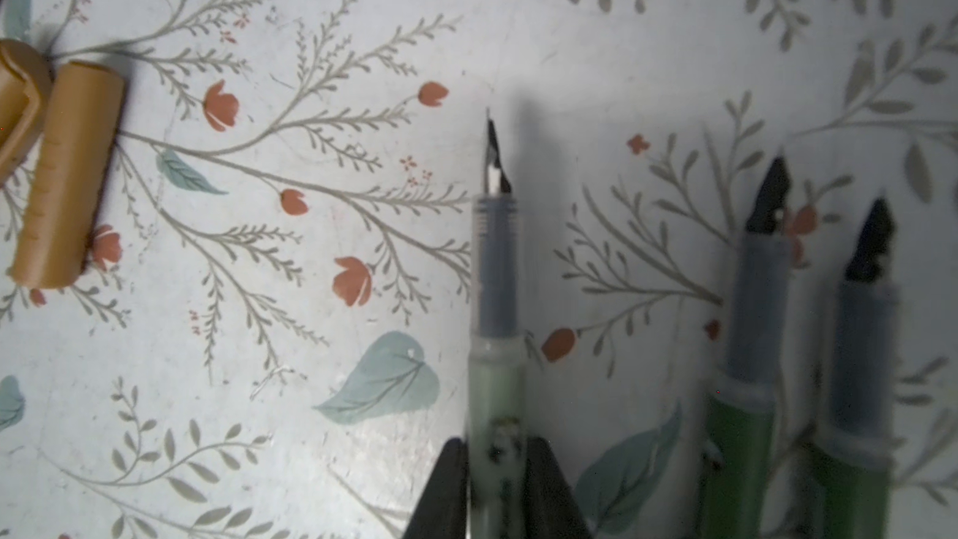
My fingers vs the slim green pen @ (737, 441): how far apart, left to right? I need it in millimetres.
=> right 45
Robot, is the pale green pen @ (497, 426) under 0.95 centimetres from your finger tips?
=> No.
